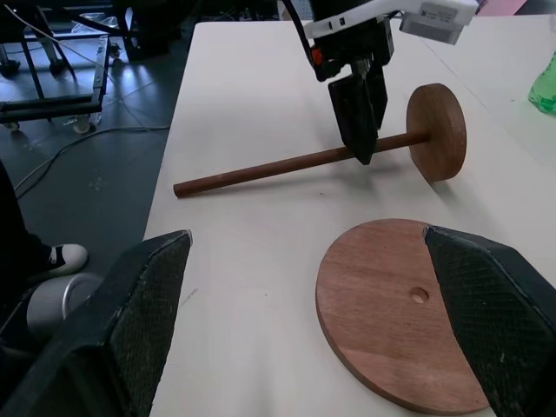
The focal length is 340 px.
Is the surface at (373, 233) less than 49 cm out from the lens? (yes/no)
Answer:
yes
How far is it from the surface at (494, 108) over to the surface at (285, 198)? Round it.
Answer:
32 cm
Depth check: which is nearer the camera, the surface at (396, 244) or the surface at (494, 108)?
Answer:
the surface at (396, 244)
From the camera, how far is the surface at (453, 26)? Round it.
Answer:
22 cm
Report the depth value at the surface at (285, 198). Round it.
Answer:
31 cm
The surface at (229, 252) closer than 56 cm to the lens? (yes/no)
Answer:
yes
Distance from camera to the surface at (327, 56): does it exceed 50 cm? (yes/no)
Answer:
no
